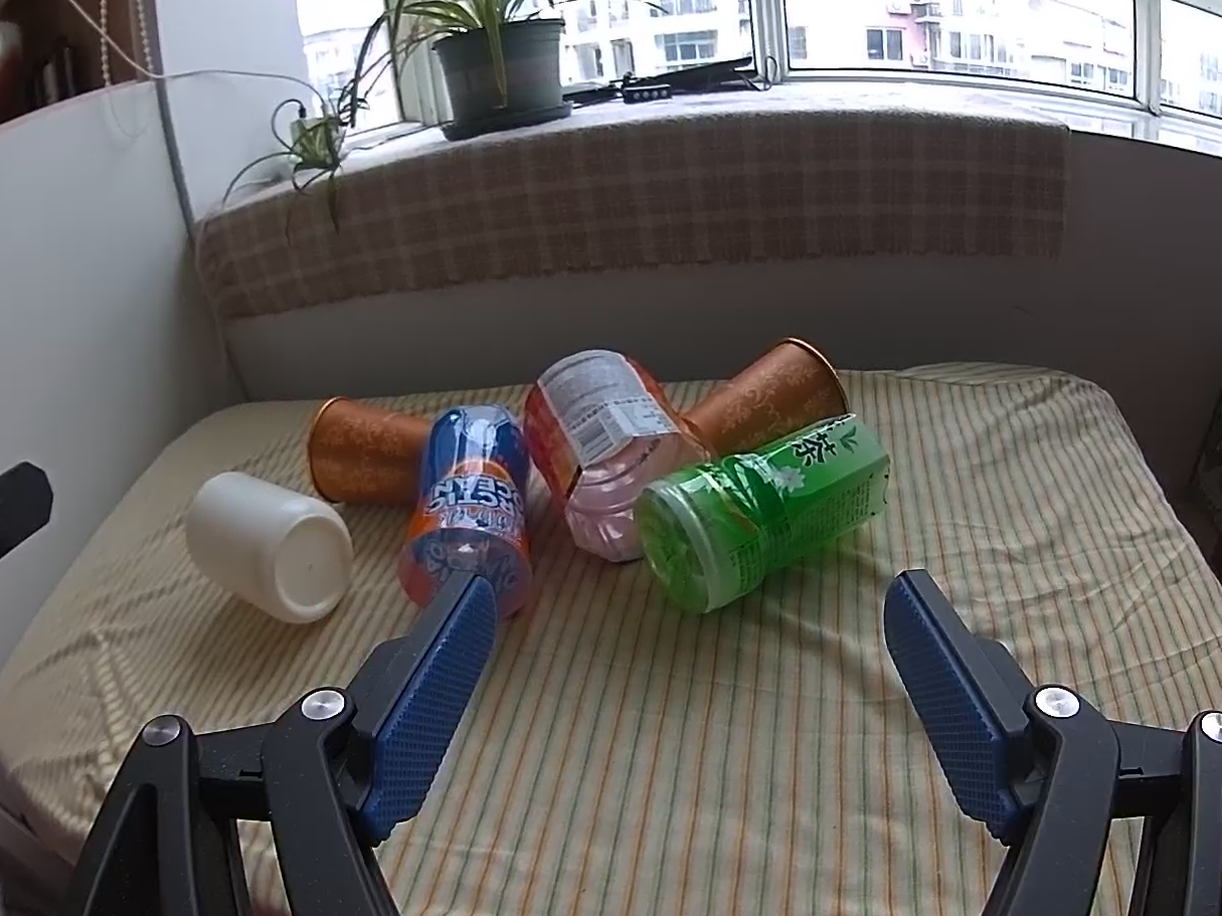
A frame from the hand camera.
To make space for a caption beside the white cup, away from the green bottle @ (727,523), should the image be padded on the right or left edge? left
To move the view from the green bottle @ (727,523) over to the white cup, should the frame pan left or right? left
